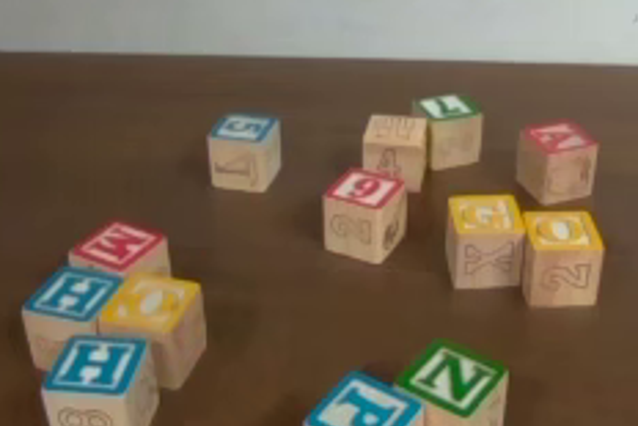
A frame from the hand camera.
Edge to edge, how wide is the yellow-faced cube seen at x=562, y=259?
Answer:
Approx. 3.1 cm.
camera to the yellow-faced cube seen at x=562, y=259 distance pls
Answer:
Approx. 37.9 cm.
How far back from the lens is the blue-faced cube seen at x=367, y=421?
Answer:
Approx. 29.0 cm.
